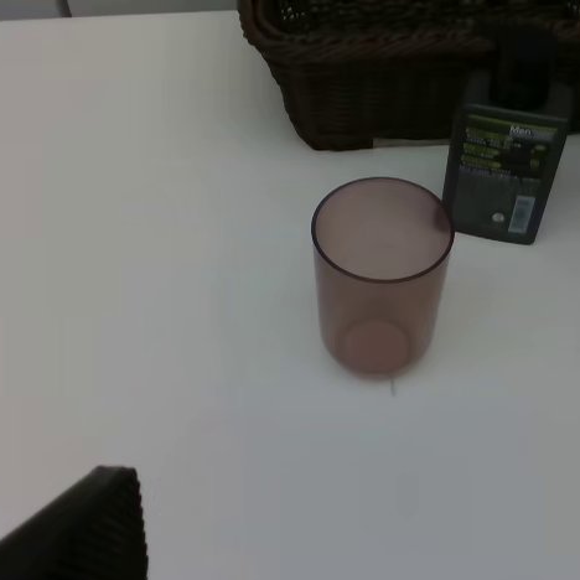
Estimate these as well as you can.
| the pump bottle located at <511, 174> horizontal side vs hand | right |
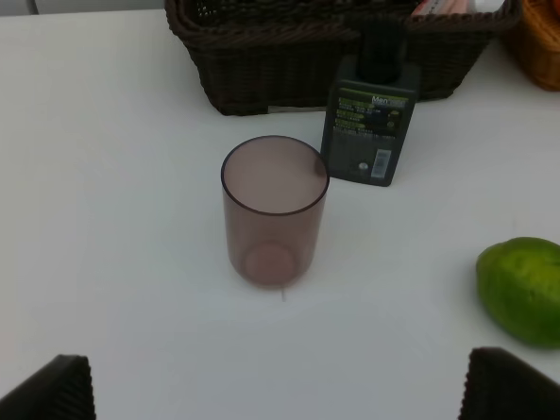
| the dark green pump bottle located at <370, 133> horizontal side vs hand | right |
